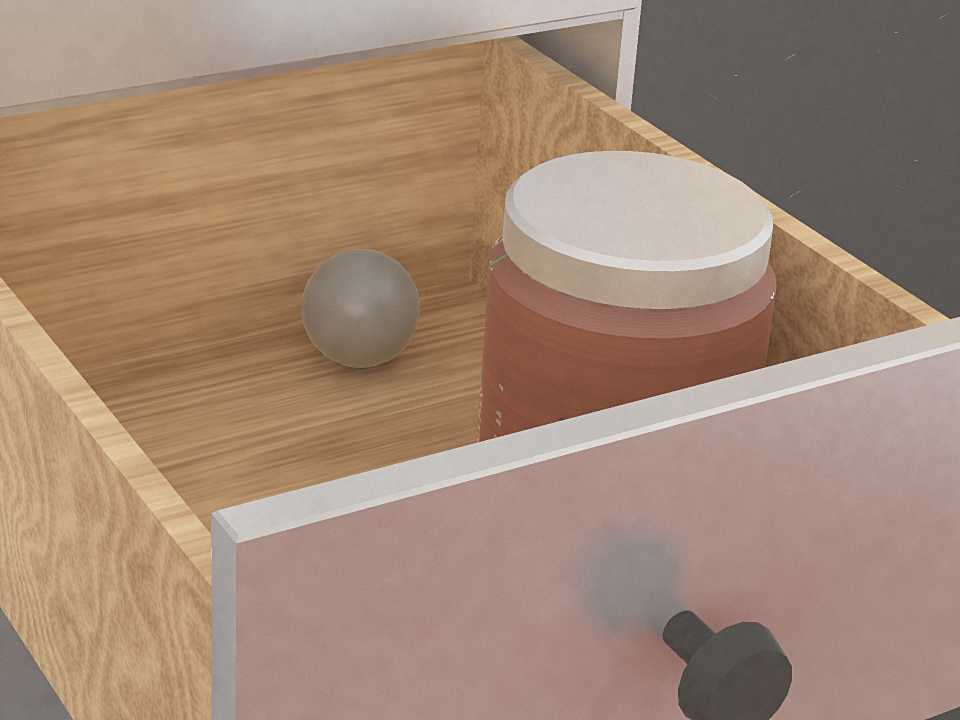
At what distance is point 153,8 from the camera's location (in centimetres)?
59.2

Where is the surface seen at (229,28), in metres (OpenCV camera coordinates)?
(-0.070, -0.093, 0.607)

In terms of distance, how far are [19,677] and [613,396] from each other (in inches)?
8.87

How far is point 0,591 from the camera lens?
60.3cm

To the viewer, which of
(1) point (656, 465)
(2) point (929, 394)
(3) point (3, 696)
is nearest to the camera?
(1) point (656, 465)

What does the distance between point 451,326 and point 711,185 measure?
18.0 centimetres

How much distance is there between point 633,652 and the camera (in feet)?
1.667

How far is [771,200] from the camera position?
120.0 cm

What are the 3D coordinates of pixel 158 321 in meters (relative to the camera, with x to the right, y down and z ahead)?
(-0.109, -0.013, 0.730)

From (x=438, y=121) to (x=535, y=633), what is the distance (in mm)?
303

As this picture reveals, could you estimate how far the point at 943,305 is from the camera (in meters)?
1.101

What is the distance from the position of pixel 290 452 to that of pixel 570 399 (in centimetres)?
13.6

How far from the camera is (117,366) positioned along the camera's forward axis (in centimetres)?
72.1

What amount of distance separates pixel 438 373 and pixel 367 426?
4.3 cm

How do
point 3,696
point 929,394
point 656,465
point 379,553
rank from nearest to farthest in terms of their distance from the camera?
point 379,553 → point 656,465 → point 929,394 → point 3,696

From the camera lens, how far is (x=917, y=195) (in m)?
1.217

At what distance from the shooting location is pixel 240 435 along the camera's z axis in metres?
0.687

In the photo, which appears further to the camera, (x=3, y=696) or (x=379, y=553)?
(x=3, y=696)

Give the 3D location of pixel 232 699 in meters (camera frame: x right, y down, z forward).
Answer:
(-0.052, 0.071, 0.450)

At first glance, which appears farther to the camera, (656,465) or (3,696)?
(3,696)

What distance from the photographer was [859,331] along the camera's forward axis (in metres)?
0.600

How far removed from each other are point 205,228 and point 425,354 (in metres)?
0.086

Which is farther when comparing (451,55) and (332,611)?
(451,55)
